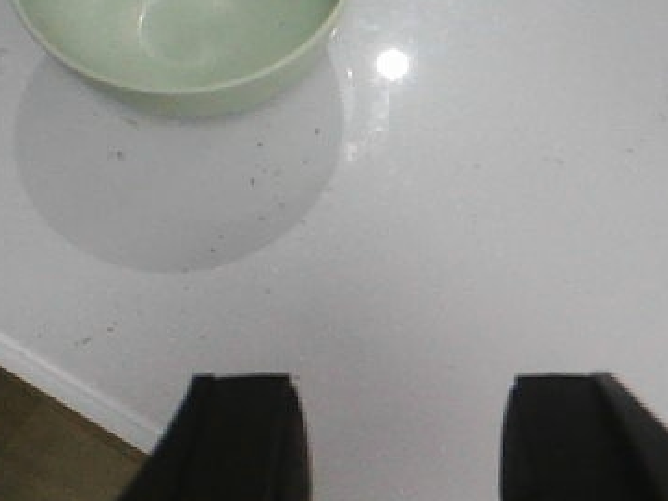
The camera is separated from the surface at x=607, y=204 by 14.8 inches.
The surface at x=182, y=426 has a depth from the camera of 4.1 inches.
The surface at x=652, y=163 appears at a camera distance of 15.1 inches.
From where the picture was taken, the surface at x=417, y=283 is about 14.3 inches away.
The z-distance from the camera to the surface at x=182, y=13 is 15.8 inches.
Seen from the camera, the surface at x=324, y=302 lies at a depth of 14.2 inches.
